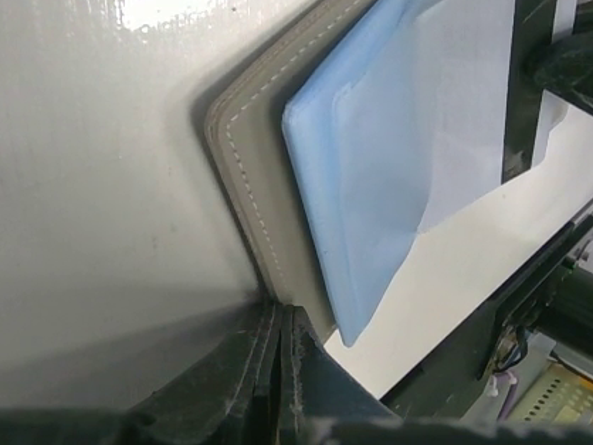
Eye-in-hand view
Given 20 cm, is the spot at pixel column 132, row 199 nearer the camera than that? yes
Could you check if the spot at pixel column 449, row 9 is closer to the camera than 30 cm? yes
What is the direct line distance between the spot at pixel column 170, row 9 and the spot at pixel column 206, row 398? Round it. approx 6 cm
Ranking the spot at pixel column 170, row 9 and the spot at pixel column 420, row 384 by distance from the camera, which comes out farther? I think the spot at pixel column 420, row 384.
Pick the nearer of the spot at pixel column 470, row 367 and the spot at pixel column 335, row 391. The spot at pixel column 335, row 391 is nearer.
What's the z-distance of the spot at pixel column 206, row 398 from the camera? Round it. That's 8 cm.
